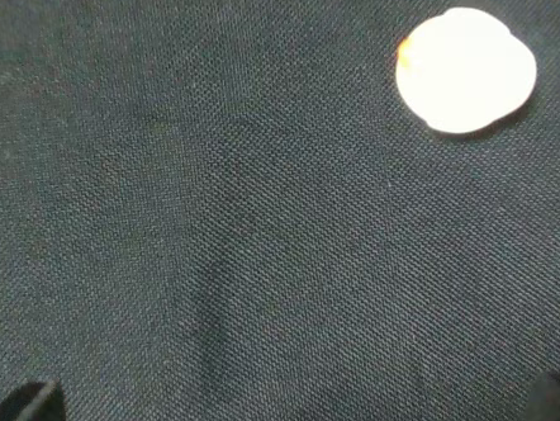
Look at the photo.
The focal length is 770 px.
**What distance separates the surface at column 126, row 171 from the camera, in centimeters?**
The depth is 30.3 cm.

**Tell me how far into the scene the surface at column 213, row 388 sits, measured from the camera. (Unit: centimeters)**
29.9 cm, roughly.

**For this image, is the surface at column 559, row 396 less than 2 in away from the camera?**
No.

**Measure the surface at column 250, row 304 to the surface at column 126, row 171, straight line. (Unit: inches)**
~2.8 in

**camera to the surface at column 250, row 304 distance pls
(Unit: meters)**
I'd estimate 0.302 m.

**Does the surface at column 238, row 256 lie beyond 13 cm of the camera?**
Yes.

